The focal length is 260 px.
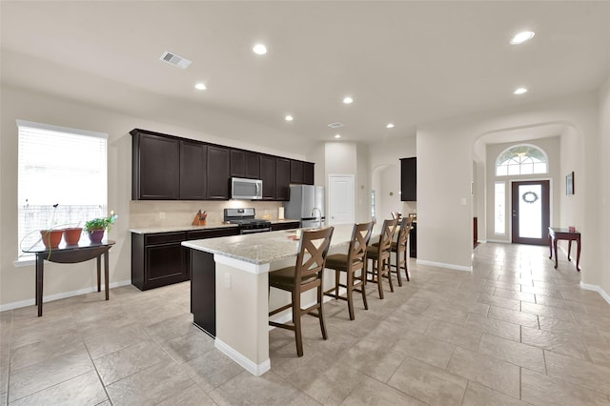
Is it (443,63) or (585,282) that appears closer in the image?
(443,63)

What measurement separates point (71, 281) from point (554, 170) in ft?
35.5

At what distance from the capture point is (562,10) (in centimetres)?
226

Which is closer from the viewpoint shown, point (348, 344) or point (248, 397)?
point (248, 397)

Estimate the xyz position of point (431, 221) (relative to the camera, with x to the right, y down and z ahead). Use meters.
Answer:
(2.58, 0.38, 5.39)

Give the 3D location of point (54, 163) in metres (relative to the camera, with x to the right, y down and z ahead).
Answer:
(-3.35, -0.53, 3.54)

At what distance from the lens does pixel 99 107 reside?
3801 mm

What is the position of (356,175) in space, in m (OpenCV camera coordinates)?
(1.39, -0.73, 7.07)

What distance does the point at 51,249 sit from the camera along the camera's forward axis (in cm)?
301

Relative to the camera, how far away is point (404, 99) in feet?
13.9

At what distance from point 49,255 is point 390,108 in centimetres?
520

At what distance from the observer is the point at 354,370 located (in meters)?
2.01

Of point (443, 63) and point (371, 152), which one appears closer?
point (443, 63)

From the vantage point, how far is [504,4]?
7.14 ft

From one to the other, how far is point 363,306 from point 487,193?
7366 mm

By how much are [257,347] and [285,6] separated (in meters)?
2.72

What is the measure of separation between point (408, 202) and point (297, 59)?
476 cm

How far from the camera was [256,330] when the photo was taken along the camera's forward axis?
6.40 ft

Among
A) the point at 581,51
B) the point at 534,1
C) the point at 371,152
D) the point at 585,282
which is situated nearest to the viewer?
the point at 534,1

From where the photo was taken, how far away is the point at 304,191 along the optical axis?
6266 mm

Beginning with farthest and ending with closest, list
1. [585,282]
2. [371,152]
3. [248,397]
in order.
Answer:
1. [371,152]
2. [585,282]
3. [248,397]

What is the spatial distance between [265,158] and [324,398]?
4.77m

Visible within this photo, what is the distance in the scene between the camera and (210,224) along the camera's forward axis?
16.3 feet
